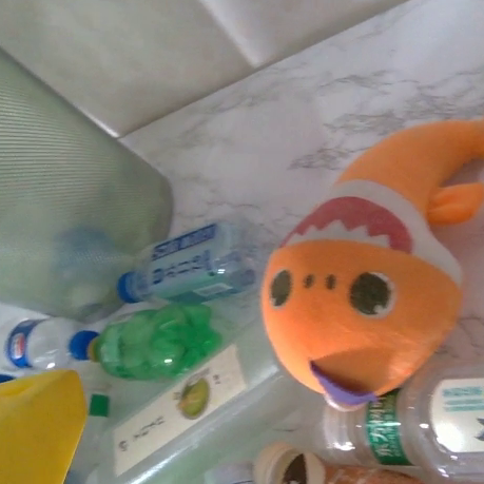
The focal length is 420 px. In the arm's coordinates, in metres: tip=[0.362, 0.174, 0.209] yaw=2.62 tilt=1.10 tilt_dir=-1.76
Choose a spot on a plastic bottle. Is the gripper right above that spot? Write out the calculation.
Plastic bottle: pixel (186, 264)
Spot straight below the gripper: (449, 448)
Gap right in the picture ≈ -0.185 m
Gap up in the picture ≈ 0.147 m
Picture right, in the arm's axes = (cos(yaw), sin(yaw)) = (cos(2.62), sin(2.62)) = (-0.867, 0.498)
Picture up, in the arm's axes = (-sin(yaw), cos(yaw)) = (-0.498, -0.867)
Move = gap right · picture right + gap up · picture up = -0.185 · (-0.867, 0.498) + 0.147 · (-0.498, -0.867) = (0.087, -0.220) m
Goal = tip + move = (0.362, 0.174) + (0.087, -0.220) = (0.449, -0.046) m
Distance to move = √(0.087² + (-0.220)²) = 0.237 m
Lined up (within 0.02 m)? 0.237 ≥ 0.02, so no
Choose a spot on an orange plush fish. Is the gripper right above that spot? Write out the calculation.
Orange plush fish: pixel (370, 284)
Spot straight below the gripper: (449, 448)
Gap right in the picture ≈ -0.017 m
Gap up in the picture ≈ 0.074 m
Picture right, in the arm's axes = (cos(yaw), sin(yaw)) = (cos(2.62), sin(2.62)) = (-0.867, 0.498)
Picture up, in the arm's axes = (-sin(yaw), cos(yaw)) = (-0.498, -0.867)
Move = gap right · picture right + gap up · picture up = -0.017 · (-0.867, 0.498) + 0.074 · (-0.498, -0.867) = (-0.022, -0.073) m
Goal = tip + move = (0.362, 0.174) + (-0.022, -0.073) = (0.340, 0.101) m
Distance to move = √((-0.022)² + (-0.073)²) = 0.076 m
Lined up (within 0.02 m)? 0.076 ≥ 0.02, so no
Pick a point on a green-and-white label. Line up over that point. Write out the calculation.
Green-and-white label: pixel (444, 412)
Spot straight below the gripper: (449, 448)
Gap right in the picture ≈ 0.000 m
Gap up in the picture ≈ 0.015 m
Picture right, in the arm's axes = (cos(yaw), sin(yaw)) = (cos(2.62), sin(2.62)) = (-0.867, 0.498)
Picture up, in the arm's axes = (-sin(yaw), cos(yaw)) = (-0.498, -0.867)
Move = gap right · picture right + gap up · picture up = 0.000 · (-0.867, 0.498) + 0.015 · (-0.498, -0.867) = (-0.007, -0.013) m
Goal = tip + move = (0.362, 0.174) + (-0.007, -0.013) = (0.355, 0.161) m
Distance to move = √((-0.007)² + (-0.013)²) = 0.015 m
Lined up already (within 0.02 m)? 0.015 < 0.02, so yes
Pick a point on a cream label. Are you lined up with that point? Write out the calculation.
Cream label: pixel (175, 401)
Spot straight below the gripper: (449, 448)
Gap right in the picture ≈ -0.178 m
Gap up in the picture ≈ 0.037 m
Picture right, in the arm's axes = (cos(yaw), sin(yaw)) = (cos(2.62), sin(2.62)) = (-0.867, 0.498)
Picture up, in the arm's axes = (-sin(yaw), cos(yaw)) = (-0.498, -0.867)
Move = gap right · picture right + gap up · picture up = -0.178 · (-0.867, 0.498) + 0.037 · (-0.498, -0.867) = (0.136, -0.121) m
Goal = tip + move = (0.362, 0.174) + (0.136, -0.121) = (0.498, 0.053) m
Distance to move = √(0.136² + (-0.121)²) = 0.182 m
Lined up (within 0.02 m)? 0.182 ≥ 0.02, so no
